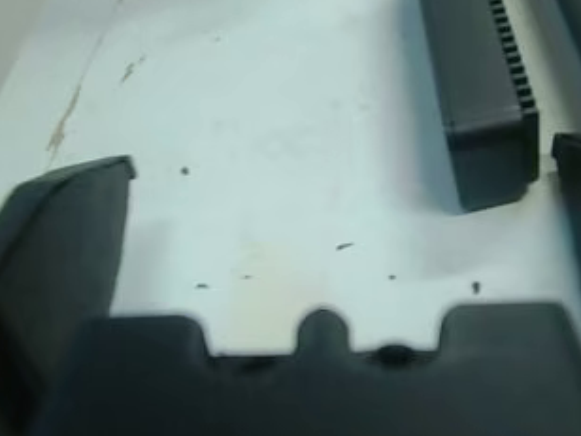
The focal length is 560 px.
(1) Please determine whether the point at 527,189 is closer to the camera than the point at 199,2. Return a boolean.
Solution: true
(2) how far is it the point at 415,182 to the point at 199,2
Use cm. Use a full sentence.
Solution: The point at 415,182 and the point at 199,2 are 12.2 cm apart.
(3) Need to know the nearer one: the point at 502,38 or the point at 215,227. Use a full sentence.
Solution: Depth-wise, of the point at 502,38 and the point at 215,227, the nearer is the point at 502,38.
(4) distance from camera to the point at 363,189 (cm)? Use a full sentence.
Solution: Judging by eye, the point at 363,189 is 13.4 cm from the camera.
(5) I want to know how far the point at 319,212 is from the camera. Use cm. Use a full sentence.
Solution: From the viewpoint of this photo, the point at 319,212 is 13.6 cm away.
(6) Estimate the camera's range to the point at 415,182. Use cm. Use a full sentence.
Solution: Measured from the camera, the point at 415,182 is 12.9 cm away.
